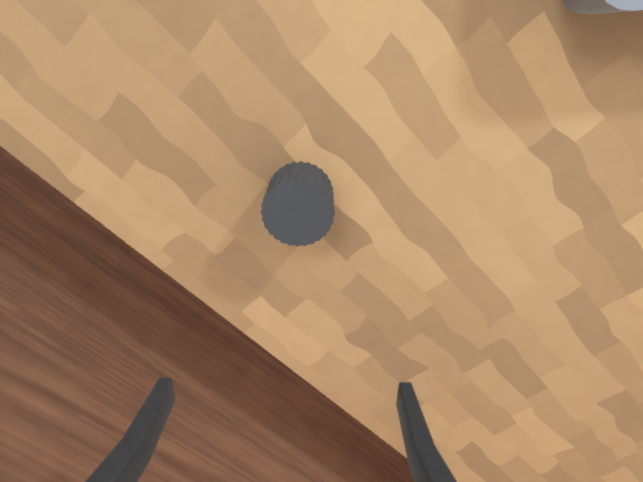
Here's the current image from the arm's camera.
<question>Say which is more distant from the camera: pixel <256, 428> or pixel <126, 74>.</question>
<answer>pixel <256, 428></answer>
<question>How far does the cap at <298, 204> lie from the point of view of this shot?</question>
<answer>about 19.7 cm</answer>
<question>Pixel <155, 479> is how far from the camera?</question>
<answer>about 27.1 cm</answer>
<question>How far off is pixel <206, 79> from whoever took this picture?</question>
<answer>about 19.8 cm</answer>
